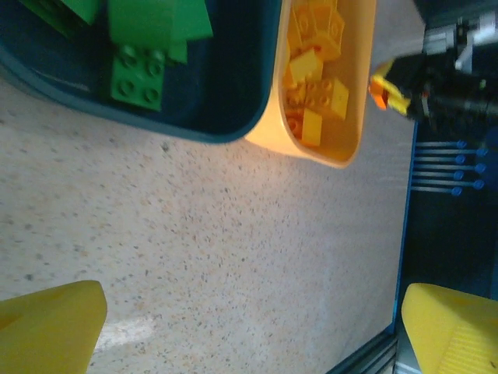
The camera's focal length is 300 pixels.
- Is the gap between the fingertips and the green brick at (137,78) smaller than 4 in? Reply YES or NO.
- NO
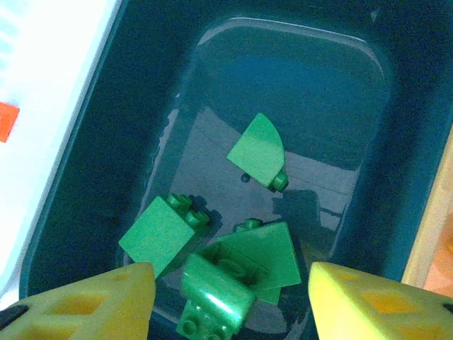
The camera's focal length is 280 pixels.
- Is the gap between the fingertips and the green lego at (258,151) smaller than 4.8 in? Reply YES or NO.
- YES
